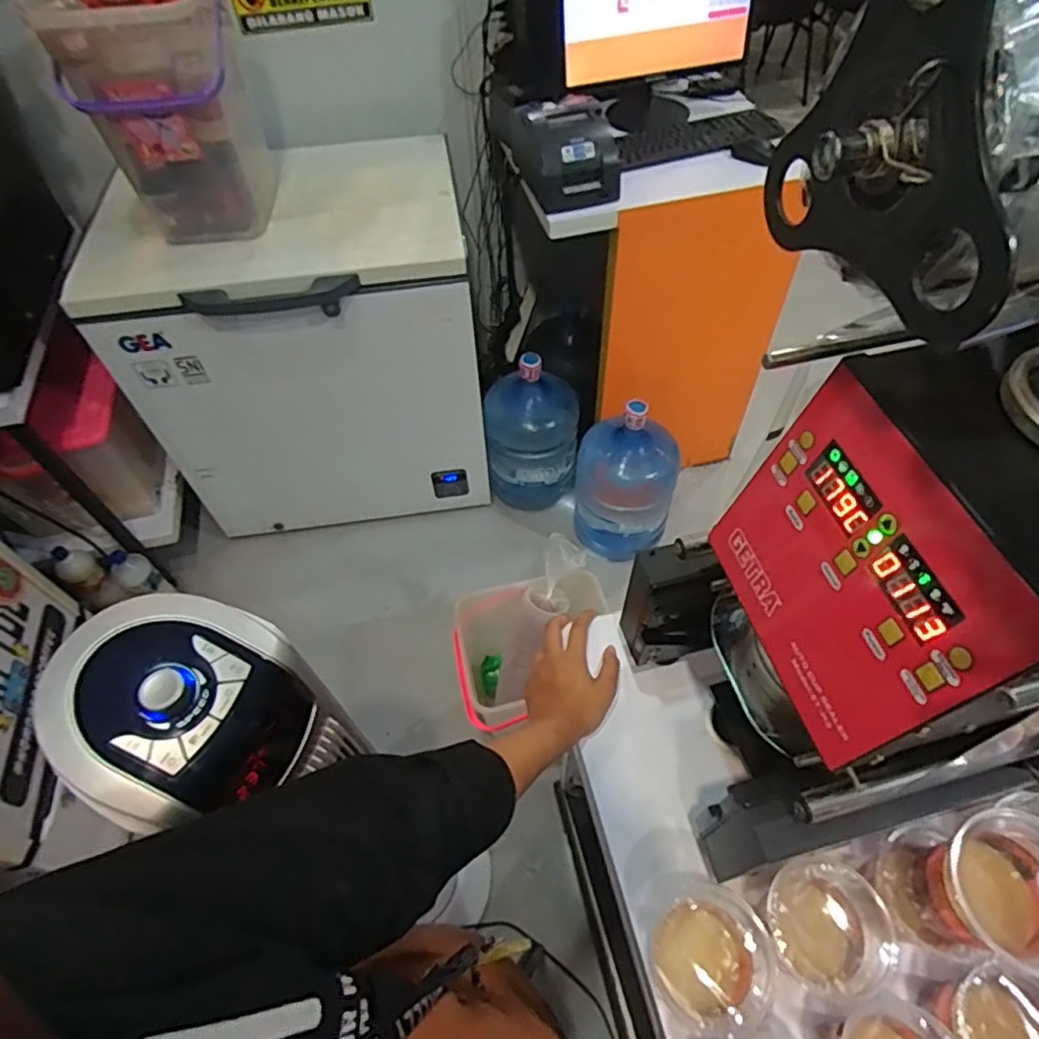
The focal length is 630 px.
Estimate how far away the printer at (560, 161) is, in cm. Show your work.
Edge pixels: (505, 148), (619, 148)
Actual span ≈ 23.3 cm
Span in the image = 619 − 505 = 114 px
Depth = focal length × actual span / span in the image = 630 × 23.3 / 114 = 128.8 cm
